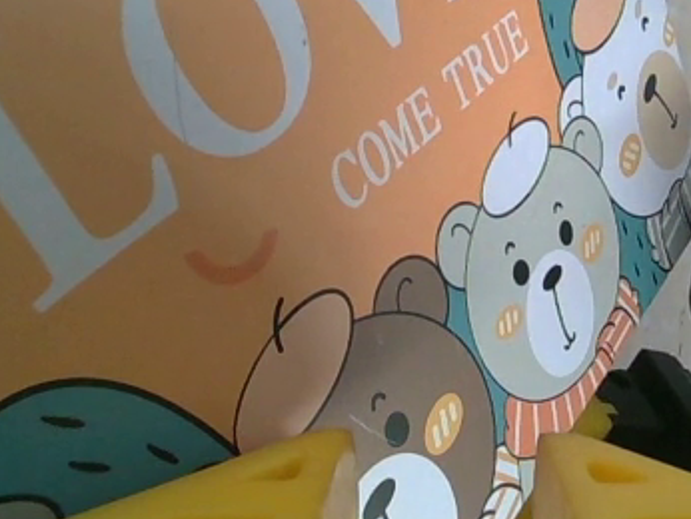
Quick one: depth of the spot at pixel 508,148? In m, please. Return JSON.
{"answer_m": 0.119}
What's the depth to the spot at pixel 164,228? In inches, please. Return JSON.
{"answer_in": 3.3}
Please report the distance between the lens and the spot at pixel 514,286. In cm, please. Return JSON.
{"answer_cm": 12.4}
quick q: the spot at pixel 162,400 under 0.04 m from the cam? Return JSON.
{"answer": false}
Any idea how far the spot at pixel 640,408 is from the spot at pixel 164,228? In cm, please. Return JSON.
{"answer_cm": 14.1}
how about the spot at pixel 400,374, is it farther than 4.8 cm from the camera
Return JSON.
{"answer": true}
